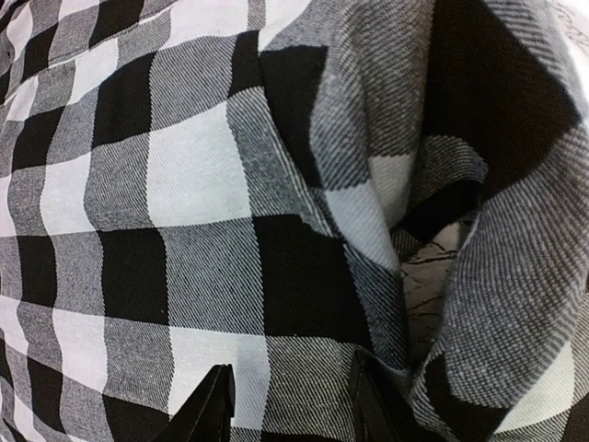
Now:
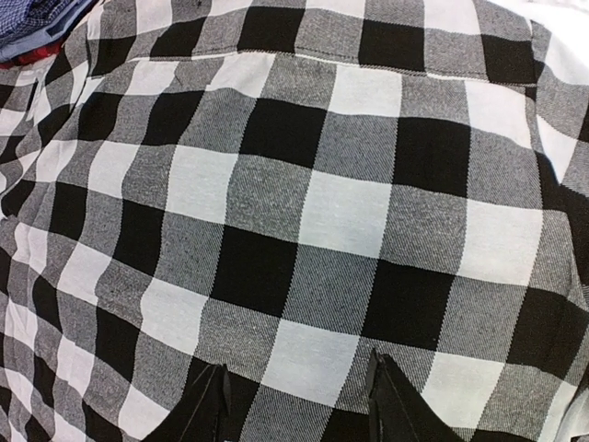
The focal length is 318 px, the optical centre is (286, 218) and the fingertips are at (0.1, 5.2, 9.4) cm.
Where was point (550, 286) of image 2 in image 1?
[282, 206]
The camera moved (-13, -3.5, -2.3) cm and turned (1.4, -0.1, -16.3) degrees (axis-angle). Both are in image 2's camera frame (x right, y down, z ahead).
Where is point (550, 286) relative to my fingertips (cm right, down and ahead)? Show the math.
Match in image 1: (282, 206)
Lens distortion: too large to triangulate
Estimated depth ≈ 11.5 cm
Right of the camera ≈ 12.9 cm
Down from the camera ≈ 3.3 cm
From the fingertips = (right, down, depth) - fingertips = (12.9, 3.3, 11.5) - (0.1, 5.2, 9.4) = (12.8, -1.9, 2.1) cm
Would the fingertips close on that exact spot? no
